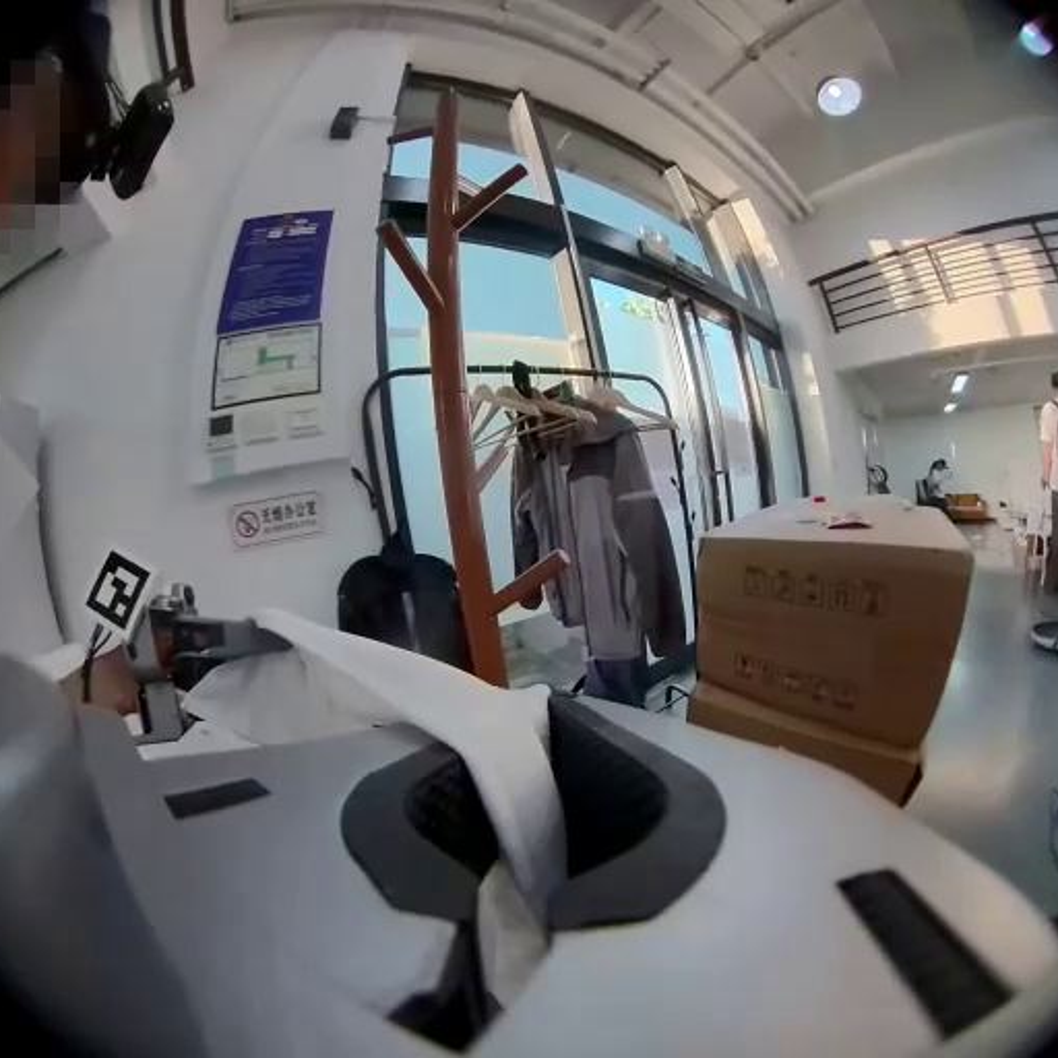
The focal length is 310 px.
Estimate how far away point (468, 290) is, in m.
1.175
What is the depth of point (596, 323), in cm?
136.5
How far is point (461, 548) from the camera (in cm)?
27.3
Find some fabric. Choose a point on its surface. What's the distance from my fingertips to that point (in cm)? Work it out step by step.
Where the fingertips would meet: pixel (530, 682), depth ≈ 10.7 cm
Fabric: pixel (581, 486), depth ≈ 90.3 cm
Ahead = object depth - fingertip depth = 90.3 - 10.7 = 79.6 cm
Right of the fingertips ≈ 10.1 cm
Down from the fingertips ≈ -19.8 cm
Total distance = sqrt(ahead^2 + right^2 + down^2) = sqrt(79.6^2 + 10.1^2 + (-19.8)^2) = 82.6 cm
